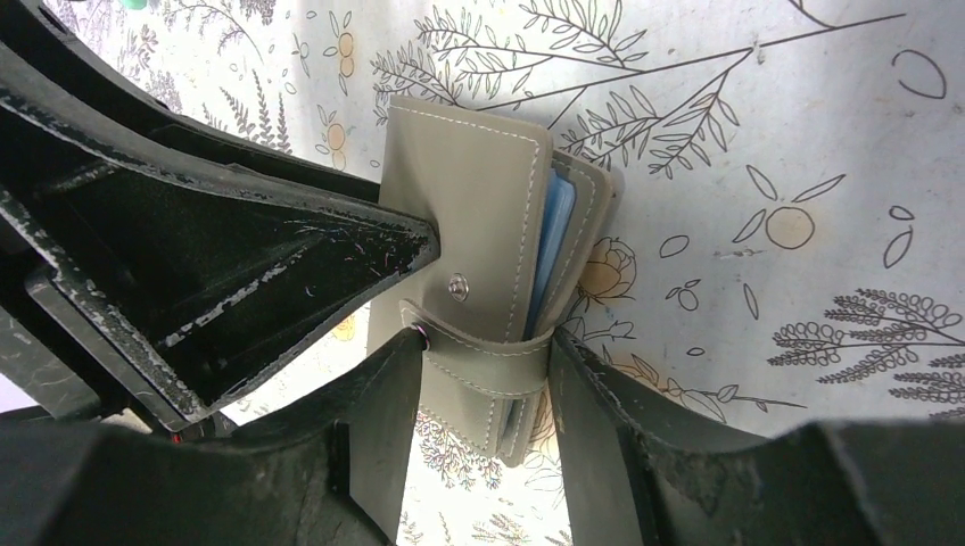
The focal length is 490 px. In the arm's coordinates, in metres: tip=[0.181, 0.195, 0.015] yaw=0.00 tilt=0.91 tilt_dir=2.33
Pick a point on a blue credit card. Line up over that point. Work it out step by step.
Blue credit card: pixel (561, 196)
Going straight down, the gripper lands at: (484, 338)
Error right in the picture ~ 0.020 m
Error up in the picture ~ 0.043 m
Picture right, in the arm's axes = (cos(yaw), sin(yaw)) = (cos(0.00), sin(0.00)) = (1.000, 0.000)
Picture up, in the arm's axes = (-sin(yaw), cos(yaw)) = (0.000, 1.000)
Move = error right * picture right + error up * picture up = 0.020 * (1.000, 0.000) + 0.043 * (0.000, 1.000) = (0.020, 0.043) m
New position = tip + move = (0.181, 0.195) + (0.020, 0.043) = (0.201, 0.238) m
Length of the move = sqrt(0.020**2 + 0.043**2) = 0.047 m
Already lined up (within 0.02 m)? 0.047 >= 0.02, so no
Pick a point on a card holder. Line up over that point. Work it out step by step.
Card holder: pixel (470, 159)
Going straight down, the gripper lands at: (484, 338)
Error right in the picture ~ -0.005 m
Error up in the picture ~ 0.052 m
Picture right, in the arm's axes = (cos(yaw), sin(yaw)) = (cos(0.00), sin(0.00)) = (1.000, 0.000)
Picture up, in the arm's axes = (-sin(yaw), cos(yaw)) = (0.000, 1.000)
Move = error right * picture right + error up * picture up = -0.005 * (1.000, 0.000) + 0.052 * (0.000, 1.000) = (-0.005, 0.052) m
New position = tip + move = (0.181, 0.195) + (-0.005, 0.052) = (0.176, 0.247) m
Length of the move = sqrt((-0.005)**2 + 0.052**2) = 0.052 m
Already lined up (within 0.02 m)? 0.052 >= 0.02, so no
